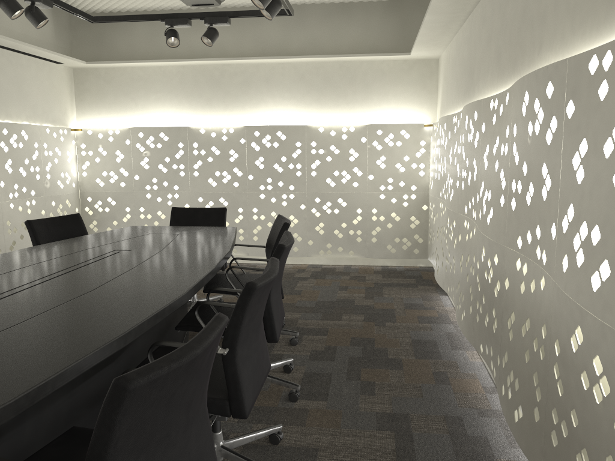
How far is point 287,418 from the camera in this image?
2323mm

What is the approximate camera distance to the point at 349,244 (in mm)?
5298

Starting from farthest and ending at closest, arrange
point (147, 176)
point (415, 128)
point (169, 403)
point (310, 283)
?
1. point (147, 176)
2. point (415, 128)
3. point (310, 283)
4. point (169, 403)

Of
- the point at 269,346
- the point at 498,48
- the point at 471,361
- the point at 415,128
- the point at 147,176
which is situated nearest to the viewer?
the point at 498,48

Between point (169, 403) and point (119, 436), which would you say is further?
point (169, 403)

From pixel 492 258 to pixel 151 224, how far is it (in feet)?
13.0

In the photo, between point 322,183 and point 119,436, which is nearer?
point 119,436

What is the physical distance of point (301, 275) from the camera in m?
5.03

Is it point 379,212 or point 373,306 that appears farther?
point 379,212

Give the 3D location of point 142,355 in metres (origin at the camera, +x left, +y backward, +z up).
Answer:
(0.70, -2.25, -0.53)

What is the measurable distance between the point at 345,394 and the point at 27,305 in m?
1.46

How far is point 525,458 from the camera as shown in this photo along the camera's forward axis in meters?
2.01

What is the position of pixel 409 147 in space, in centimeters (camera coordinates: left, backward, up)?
(-97, -508, 79)

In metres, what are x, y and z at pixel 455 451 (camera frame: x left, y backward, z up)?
(-0.57, -2.05, -0.85)

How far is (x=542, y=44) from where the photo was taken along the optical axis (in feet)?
6.48

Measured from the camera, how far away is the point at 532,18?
2.10 metres

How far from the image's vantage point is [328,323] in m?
3.59

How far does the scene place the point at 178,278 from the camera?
2.10 metres

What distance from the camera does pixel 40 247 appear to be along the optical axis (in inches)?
111

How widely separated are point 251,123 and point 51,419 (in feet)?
13.5

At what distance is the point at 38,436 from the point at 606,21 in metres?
1.98

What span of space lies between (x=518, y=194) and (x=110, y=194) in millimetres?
4474

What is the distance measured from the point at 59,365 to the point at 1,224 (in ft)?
12.1
